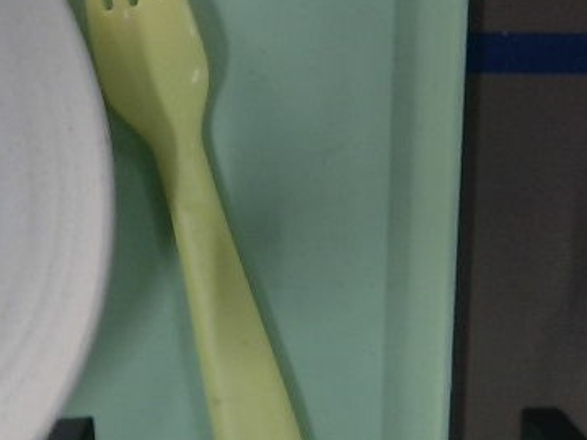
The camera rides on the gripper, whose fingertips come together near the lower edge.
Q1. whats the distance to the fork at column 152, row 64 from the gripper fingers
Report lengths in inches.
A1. ~3.6 in

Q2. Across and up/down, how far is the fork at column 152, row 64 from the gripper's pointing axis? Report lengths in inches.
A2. 1.4 in left, 3.1 in up

